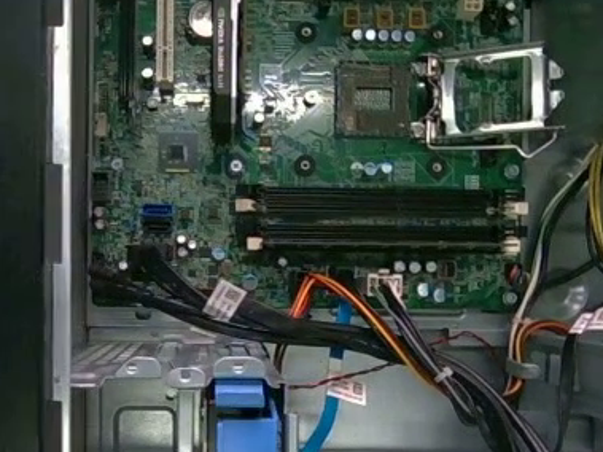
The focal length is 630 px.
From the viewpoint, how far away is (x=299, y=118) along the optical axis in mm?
368

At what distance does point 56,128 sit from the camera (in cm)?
19.9

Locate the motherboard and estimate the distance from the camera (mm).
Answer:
(352, 93), 372 mm

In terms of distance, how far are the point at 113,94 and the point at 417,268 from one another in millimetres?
195

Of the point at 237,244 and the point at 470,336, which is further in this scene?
the point at 470,336

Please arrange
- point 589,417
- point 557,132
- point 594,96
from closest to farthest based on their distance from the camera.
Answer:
point 589,417, point 594,96, point 557,132

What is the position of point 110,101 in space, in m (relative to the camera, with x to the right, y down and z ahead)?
(-0.107, -0.070, 0.351)

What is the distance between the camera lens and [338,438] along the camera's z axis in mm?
374

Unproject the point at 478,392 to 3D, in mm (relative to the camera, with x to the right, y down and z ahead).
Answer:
(84, 80, 307)

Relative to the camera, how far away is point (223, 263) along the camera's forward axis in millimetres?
351

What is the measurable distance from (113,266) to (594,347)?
9.56 inches

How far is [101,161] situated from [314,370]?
0.164 meters

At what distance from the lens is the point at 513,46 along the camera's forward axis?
37.4 cm

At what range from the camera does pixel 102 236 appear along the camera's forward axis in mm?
342

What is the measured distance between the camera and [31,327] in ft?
0.611

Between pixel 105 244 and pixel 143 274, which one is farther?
pixel 105 244

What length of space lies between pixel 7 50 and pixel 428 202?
24.2 centimetres

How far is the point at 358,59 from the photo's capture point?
375 mm
